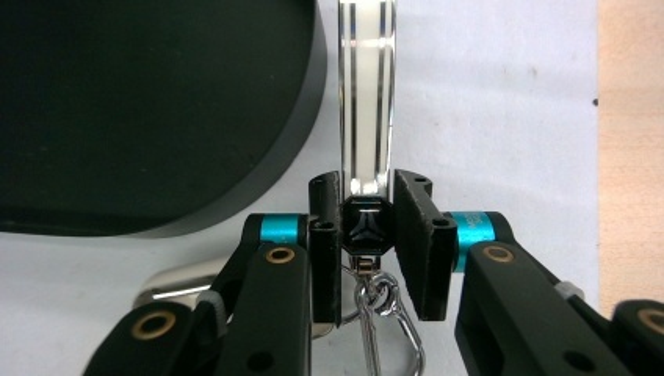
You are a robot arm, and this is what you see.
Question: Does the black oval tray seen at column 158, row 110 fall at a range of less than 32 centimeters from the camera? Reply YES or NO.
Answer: YES.

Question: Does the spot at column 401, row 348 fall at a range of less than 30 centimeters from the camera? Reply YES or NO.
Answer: YES.

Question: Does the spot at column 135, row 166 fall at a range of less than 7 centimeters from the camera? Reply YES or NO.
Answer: NO.

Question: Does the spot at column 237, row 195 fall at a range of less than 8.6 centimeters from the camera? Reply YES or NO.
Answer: NO.

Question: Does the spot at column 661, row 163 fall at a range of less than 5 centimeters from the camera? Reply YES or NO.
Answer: NO.

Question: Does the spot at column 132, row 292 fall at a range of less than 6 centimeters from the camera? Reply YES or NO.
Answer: NO.

